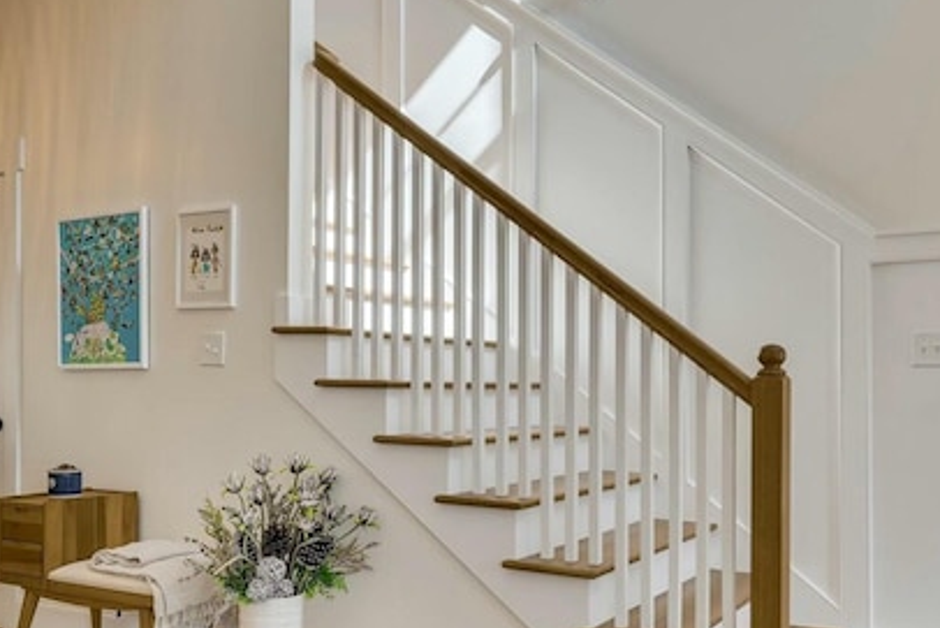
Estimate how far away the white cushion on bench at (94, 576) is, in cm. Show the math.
Opposite edges: (49, 573), (153, 590)
True span ≈ 34.3 cm
Span in pixels = √((153 − 49)² + (590 − 573)²) = 105 px
Focal length ≈ 910 px
Depth = focal length × true span / span in pixels = 910 × 34.3 / 105 = 297.3 cm
